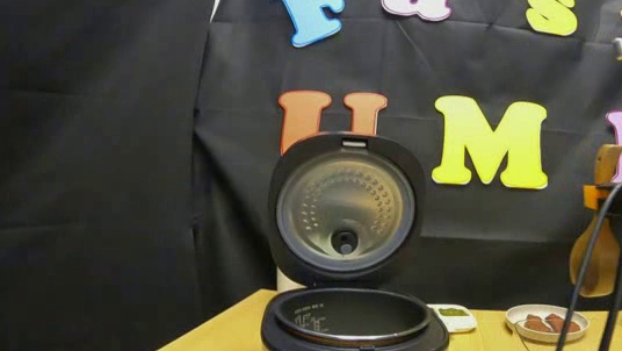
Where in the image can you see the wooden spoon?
(604, 253)

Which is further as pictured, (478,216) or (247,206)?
(247,206)

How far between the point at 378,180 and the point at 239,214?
0.667 meters

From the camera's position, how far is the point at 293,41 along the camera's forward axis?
1129 millimetres

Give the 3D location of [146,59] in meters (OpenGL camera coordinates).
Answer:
(-0.506, 0.397, -0.978)

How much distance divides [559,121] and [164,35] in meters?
1.246

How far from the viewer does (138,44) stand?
0.951 m

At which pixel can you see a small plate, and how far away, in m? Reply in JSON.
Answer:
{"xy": [545, 322], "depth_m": 0.629}

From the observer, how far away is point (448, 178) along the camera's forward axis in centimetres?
99.2

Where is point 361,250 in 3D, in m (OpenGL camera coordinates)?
(0.071, -0.122, -0.519)

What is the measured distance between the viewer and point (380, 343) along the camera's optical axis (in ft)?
1.089

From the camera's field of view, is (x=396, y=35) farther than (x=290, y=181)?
Yes

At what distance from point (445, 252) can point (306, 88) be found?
2.242 ft

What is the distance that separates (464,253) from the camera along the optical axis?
0.948 meters

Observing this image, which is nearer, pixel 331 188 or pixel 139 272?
pixel 331 188

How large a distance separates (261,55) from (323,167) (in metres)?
0.797

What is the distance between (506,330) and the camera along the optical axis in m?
0.632

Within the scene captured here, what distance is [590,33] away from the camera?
90.0 cm

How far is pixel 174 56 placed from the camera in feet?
3.451

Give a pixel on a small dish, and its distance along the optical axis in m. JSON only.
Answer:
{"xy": [454, 313], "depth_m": 0.729}
